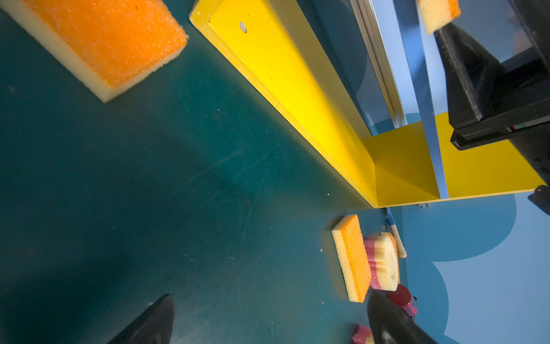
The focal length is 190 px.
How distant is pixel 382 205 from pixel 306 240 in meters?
0.324

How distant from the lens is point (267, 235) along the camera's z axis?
19.5cm

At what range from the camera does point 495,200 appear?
664mm

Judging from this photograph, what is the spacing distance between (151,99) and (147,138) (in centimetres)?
2.7

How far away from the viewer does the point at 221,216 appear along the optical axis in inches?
6.22

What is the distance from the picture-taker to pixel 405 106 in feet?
1.759

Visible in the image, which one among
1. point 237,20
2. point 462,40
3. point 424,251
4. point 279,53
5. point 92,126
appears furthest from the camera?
point 424,251

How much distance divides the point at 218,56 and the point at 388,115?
1.842ft

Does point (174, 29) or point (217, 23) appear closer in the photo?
point (174, 29)

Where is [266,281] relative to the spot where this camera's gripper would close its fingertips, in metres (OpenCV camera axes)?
(-0.003, 0.030, 0.091)

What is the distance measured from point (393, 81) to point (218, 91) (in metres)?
0.458

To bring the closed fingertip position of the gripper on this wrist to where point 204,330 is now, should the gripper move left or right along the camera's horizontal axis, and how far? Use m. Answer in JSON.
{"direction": "left", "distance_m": 0.045}

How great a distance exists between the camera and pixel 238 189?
17.5cm

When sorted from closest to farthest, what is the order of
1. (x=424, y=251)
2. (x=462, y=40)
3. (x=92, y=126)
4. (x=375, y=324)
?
(x=375, y=324) → (x=92, y=126) → (x=462, y=40) → (x=424, y=251)

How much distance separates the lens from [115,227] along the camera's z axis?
0.107 m

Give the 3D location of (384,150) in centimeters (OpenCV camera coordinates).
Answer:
(29.8, -10.0, 50.2)

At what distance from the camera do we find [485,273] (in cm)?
61.1

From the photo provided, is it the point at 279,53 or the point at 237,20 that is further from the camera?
the point at 279,53

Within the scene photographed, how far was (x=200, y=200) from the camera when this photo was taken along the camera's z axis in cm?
14.7

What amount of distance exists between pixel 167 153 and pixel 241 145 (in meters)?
0.069

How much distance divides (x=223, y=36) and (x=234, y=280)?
0.655 feet

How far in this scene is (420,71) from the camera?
174 mm

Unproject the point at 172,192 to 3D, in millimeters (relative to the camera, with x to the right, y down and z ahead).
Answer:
(-67, 1, 133)

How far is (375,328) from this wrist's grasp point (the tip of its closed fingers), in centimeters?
4.8

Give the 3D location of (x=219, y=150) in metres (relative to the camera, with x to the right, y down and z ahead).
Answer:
(-0.044, -0.033, 0.166)

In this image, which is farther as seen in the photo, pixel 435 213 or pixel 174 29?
pixel 435 213

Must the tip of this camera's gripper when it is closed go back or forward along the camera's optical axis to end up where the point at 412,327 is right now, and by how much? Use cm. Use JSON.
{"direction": "back", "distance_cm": 2.3}
